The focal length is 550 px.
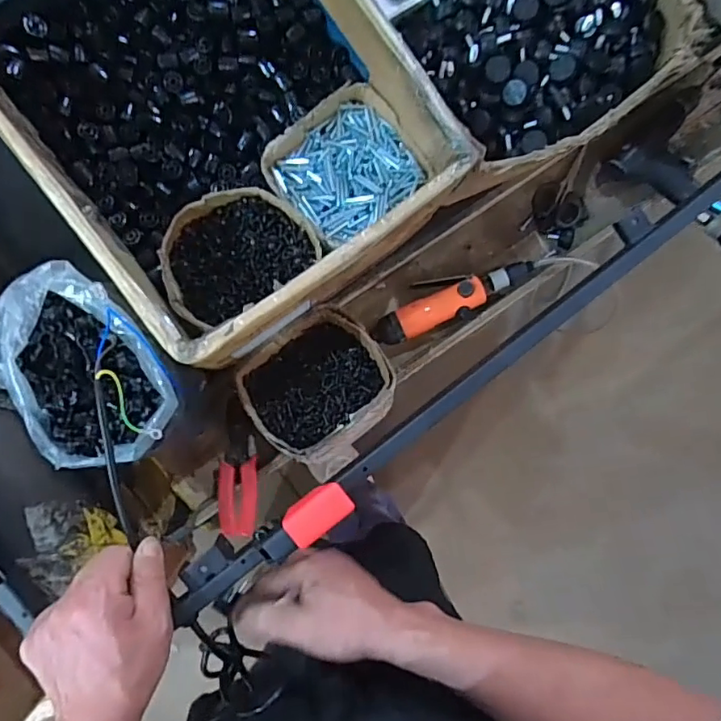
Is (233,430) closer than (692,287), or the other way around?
(233,430)

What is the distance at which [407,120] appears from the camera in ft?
1.991

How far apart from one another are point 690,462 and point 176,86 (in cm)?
145.6

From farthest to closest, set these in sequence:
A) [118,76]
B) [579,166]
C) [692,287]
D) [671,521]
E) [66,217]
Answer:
[671,521]
[692,287]
[579,166]
[118,76]
[66,217]

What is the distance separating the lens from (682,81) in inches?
32.34

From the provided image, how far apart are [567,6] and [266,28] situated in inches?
13.36

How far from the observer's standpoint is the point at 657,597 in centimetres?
165.8

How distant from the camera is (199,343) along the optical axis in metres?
0.490

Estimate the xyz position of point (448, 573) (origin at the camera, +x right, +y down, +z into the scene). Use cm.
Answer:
(21.7, 52.8, 134.9)

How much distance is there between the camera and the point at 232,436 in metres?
0.692

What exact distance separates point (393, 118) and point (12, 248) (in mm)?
502

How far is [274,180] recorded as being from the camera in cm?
62.9

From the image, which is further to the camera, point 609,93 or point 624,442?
point 624,442

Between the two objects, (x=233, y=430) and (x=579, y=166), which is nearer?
(x=233, y=430)

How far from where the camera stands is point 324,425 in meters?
0.644

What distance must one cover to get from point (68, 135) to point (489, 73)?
47.2 centimetres

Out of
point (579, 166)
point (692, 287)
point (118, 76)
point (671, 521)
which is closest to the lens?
point (118, 76)

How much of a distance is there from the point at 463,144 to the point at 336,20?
0.719ft

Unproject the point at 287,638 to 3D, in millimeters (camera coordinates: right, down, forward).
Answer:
(-59, 227, 444)

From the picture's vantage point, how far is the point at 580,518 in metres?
1.698

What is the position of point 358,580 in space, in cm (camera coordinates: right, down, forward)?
(-0.1, 18.6, 45.9)

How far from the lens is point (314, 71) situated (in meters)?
0.629

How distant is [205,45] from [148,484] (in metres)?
0.522
